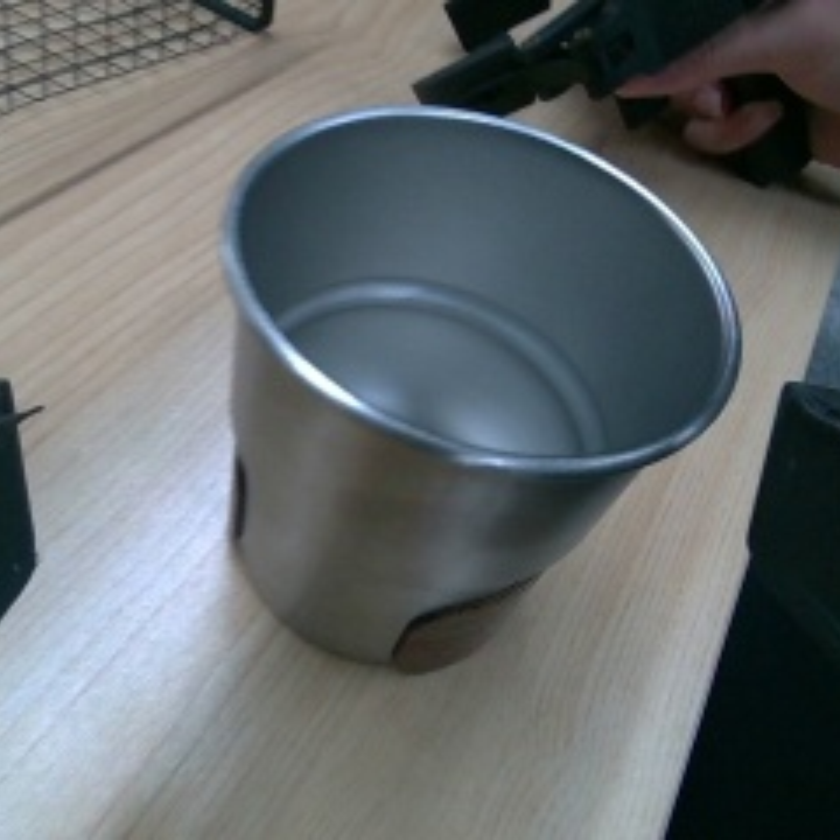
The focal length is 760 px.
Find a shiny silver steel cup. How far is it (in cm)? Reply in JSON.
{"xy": [488, 334], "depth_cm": 15.7}
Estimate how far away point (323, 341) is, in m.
0.15
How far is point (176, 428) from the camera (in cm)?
18.6
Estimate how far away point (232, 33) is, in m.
0.31
